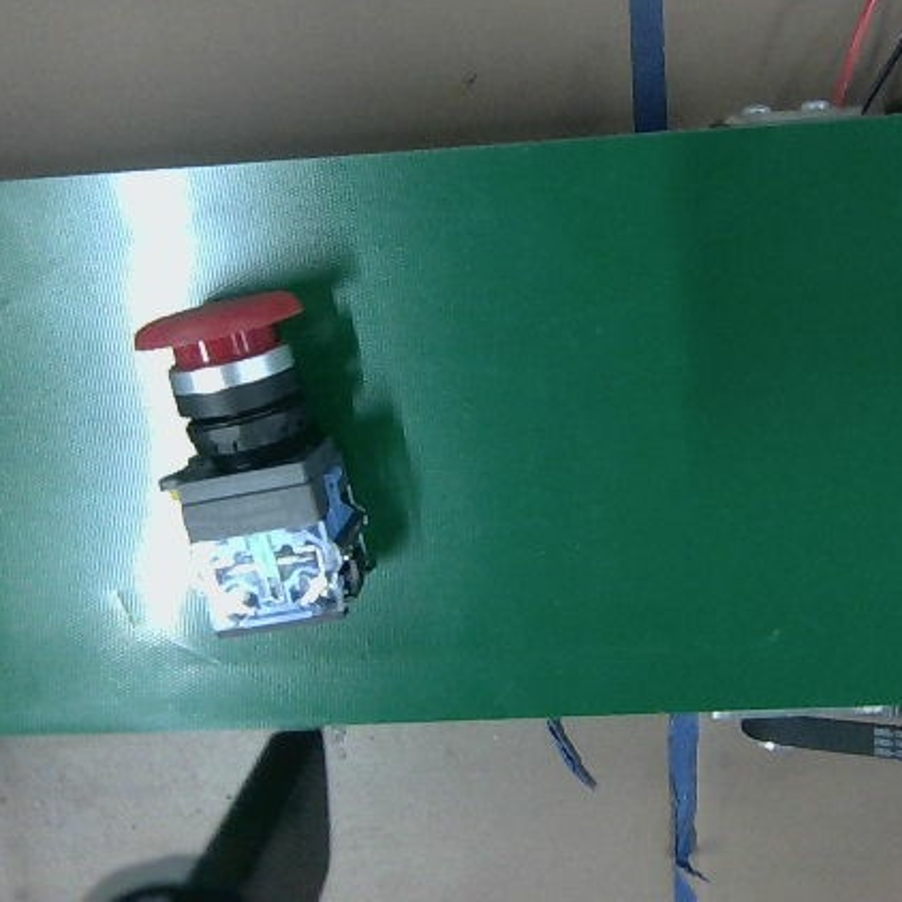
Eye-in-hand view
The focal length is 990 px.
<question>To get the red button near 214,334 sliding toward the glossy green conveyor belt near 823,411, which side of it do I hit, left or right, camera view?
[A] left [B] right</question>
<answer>A</answer>
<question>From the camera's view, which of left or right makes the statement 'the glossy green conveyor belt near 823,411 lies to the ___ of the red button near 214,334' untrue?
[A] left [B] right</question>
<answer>A</answer>
